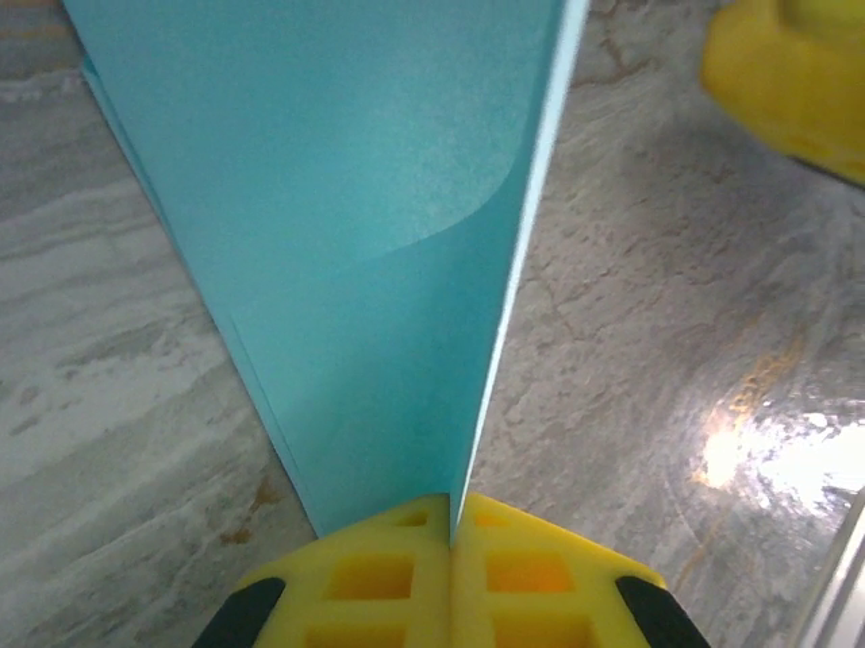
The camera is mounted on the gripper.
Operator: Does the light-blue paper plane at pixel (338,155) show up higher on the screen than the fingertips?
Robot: yes
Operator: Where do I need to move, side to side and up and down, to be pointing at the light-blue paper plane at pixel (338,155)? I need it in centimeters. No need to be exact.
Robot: left by 2cm; up by 6cm
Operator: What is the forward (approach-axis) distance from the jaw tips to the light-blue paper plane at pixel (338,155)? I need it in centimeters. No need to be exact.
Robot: 3cm
